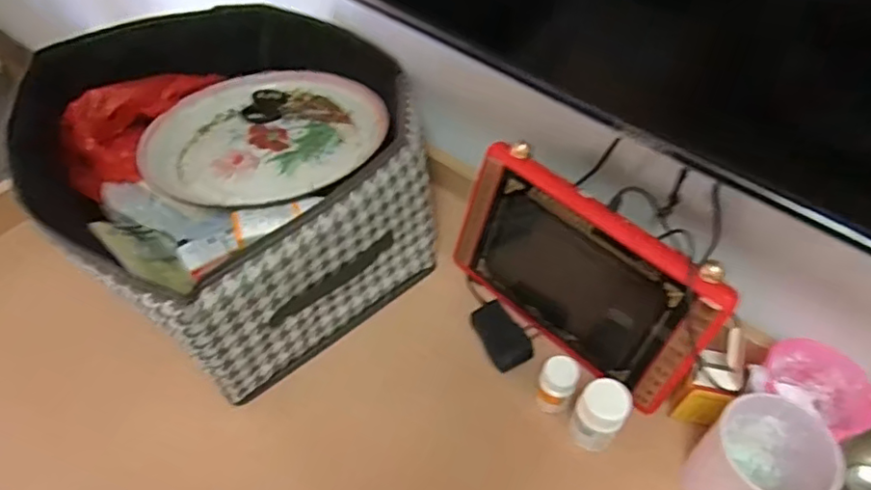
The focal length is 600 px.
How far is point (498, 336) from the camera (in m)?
0.637
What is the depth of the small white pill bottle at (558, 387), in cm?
57.7
